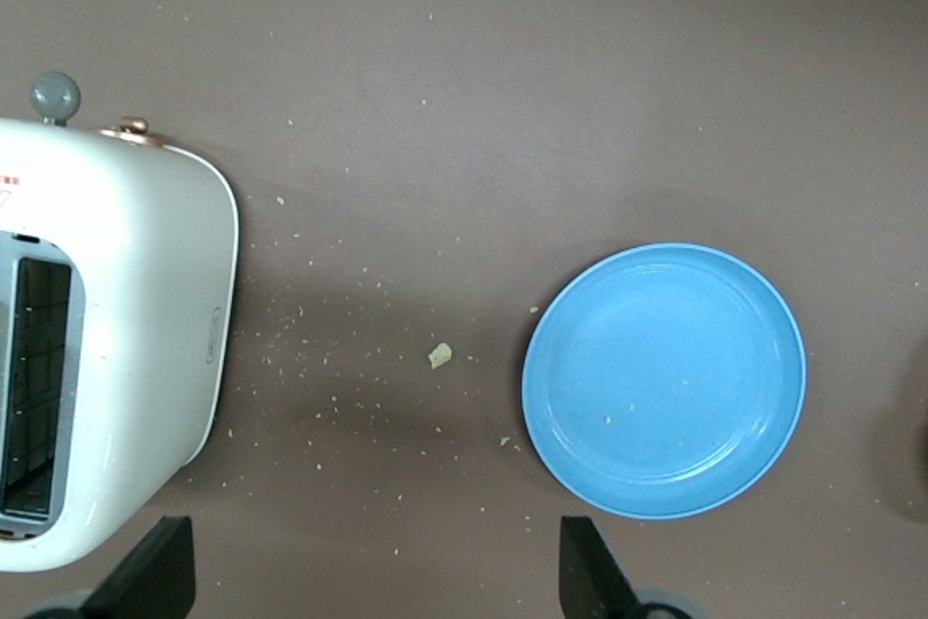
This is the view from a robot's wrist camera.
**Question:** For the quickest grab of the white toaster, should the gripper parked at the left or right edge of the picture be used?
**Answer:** Left.

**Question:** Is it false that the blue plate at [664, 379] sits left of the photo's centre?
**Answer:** Yes.

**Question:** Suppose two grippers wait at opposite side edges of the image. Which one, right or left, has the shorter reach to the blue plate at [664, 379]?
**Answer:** Right.

